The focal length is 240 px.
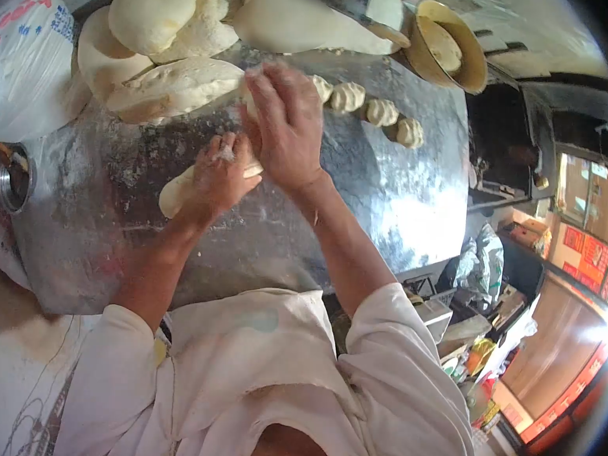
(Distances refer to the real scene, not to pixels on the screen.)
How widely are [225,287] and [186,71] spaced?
0.448 m

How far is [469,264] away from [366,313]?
6.209ft

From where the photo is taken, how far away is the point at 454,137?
566 mm

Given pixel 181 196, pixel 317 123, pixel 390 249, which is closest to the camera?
pixel 317 123

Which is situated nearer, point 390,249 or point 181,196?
point 181,196

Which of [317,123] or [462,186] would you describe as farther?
[462,186]

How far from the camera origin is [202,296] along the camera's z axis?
502 mm

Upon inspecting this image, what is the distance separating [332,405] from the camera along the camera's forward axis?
0.625ft

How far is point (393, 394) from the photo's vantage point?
0.194 m

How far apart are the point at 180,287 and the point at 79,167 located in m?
0.363

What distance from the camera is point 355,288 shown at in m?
0.321

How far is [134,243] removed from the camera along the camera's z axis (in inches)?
16.61

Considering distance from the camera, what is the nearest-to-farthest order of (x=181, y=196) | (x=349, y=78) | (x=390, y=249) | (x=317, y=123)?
(x=317, y=123), (x=181, y=196), (x=349, y=78), (x=390, y=249)

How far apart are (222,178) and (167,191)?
12.0 cm

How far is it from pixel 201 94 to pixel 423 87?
1.750 feet

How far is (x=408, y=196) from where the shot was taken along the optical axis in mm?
568

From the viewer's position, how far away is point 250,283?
520 millimetres

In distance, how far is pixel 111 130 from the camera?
1.131 feet

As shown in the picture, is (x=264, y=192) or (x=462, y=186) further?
(x=462, y=186)

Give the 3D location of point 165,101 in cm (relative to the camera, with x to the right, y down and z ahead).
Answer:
(-21.6, -20.8, 30.3)

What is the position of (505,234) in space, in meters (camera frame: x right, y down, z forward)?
(1.912, 0.050, 1.681)

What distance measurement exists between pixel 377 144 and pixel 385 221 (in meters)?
0.185

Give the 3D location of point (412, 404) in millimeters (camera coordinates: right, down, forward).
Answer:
(115, 174, 176)
